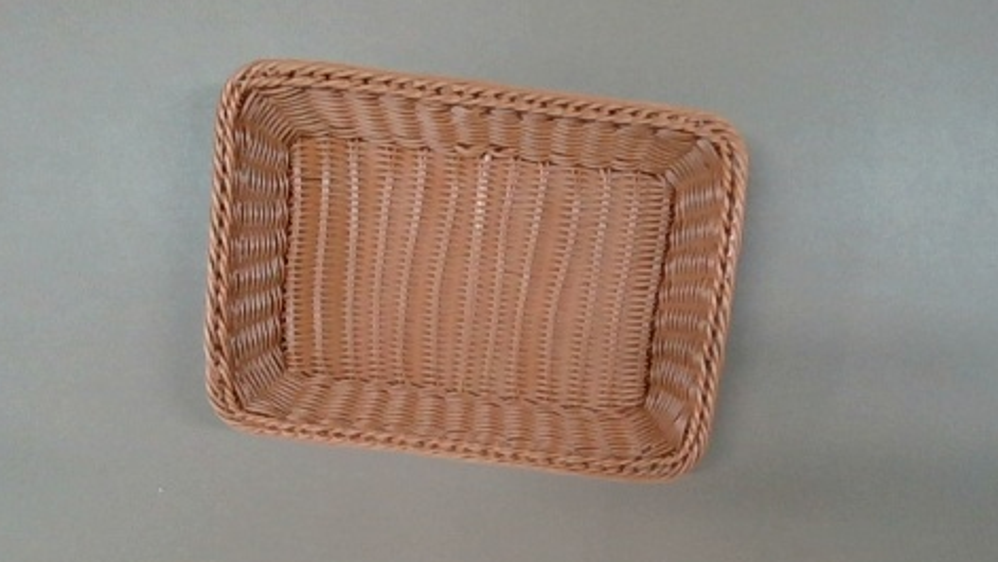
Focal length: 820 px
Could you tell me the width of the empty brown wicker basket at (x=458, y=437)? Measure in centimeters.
24.3 cm
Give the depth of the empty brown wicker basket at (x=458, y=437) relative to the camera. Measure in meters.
0.569 m
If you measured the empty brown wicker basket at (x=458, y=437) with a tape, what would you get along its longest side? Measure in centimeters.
34.4 cm
